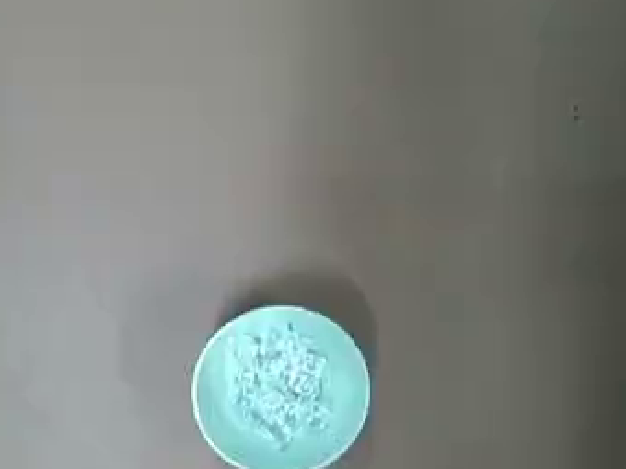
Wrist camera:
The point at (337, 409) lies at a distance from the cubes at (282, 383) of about 4.8 cm.
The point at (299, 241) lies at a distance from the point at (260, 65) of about 14.2 cm.
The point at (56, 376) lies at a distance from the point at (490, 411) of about 36.2 cm.
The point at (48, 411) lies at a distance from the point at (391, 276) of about 30.3 cm.
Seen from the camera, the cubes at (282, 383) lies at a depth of 56.8 cm.
